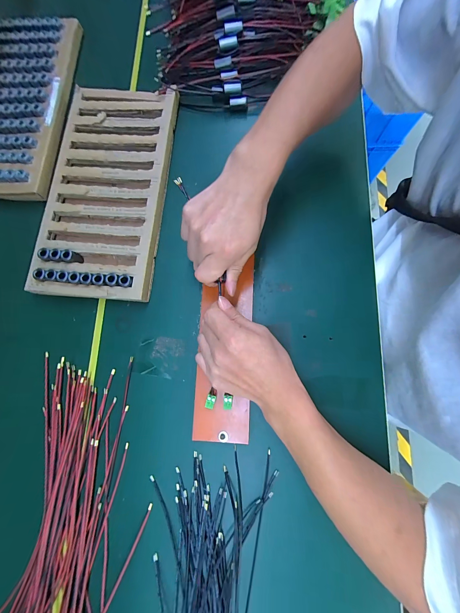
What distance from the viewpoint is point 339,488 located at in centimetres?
24.5

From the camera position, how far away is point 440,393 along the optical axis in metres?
0.228

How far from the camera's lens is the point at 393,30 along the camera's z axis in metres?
0.229

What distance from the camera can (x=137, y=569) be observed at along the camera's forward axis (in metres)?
0.293

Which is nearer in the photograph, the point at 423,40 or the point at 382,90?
the point at 423,40

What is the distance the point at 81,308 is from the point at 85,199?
0.574 feet

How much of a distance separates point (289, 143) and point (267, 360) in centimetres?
23.5

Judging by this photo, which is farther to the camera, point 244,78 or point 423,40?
point 244,78

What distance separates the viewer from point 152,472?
0.319m

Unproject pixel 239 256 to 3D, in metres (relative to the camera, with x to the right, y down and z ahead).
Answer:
(0.011, -0.057, 0.279)

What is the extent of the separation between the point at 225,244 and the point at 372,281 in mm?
230

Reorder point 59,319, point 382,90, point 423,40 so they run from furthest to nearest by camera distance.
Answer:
point 59,319
point 382,90
point 423,40

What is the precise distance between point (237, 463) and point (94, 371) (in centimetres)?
22.8

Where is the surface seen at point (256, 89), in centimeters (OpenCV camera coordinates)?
(4.5, -36.2, 41.4)

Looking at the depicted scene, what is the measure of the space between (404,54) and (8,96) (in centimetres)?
59.2

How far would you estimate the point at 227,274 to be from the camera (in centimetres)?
29.3

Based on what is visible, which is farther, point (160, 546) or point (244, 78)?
point (244, 78)

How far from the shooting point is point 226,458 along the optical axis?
1.030 feet

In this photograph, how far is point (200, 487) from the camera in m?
0.306

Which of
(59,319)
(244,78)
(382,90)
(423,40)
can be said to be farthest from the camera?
(244,78)

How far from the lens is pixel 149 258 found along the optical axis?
0.360 meters

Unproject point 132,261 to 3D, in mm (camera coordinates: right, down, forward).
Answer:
(-147, -68, 375)

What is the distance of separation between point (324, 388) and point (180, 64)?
56.3cm
